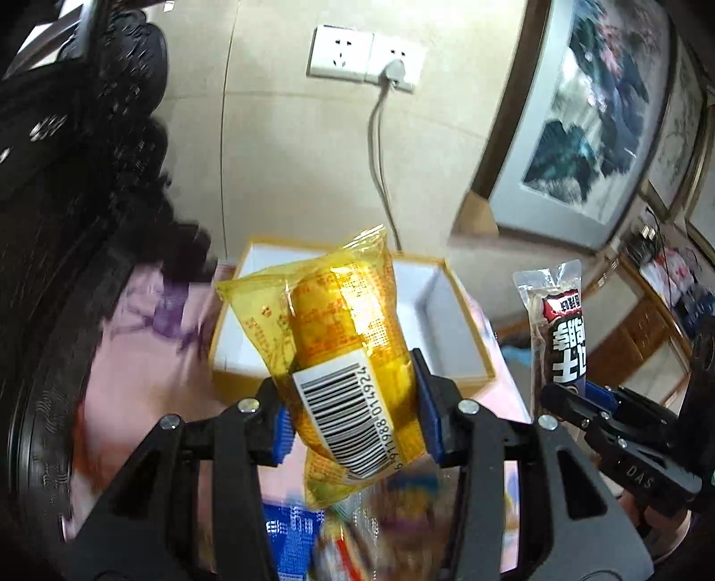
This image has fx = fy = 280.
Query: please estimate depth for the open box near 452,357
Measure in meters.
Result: 0.399 m.
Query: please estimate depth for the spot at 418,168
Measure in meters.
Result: 0.469 m.
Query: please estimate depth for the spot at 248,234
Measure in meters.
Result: 0.505 m.
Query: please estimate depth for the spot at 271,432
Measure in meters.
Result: 0.069 m.
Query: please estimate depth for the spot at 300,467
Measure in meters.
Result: 0.279 m.
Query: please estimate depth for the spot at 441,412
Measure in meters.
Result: 0.075 m.
